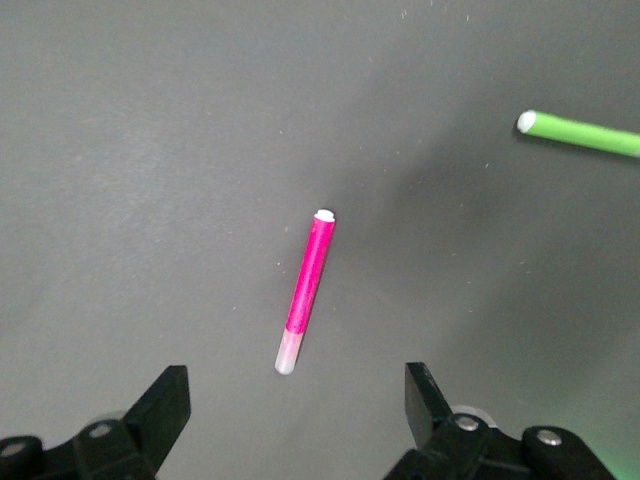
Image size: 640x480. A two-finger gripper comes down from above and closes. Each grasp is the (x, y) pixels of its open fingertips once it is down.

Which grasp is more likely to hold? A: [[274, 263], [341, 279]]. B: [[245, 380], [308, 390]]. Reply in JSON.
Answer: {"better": "A", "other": "misses"}

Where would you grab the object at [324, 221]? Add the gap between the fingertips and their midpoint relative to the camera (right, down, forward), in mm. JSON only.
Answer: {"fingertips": [[279, 288], [328, 298]], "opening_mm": 39, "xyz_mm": [-14, 38, 300]}

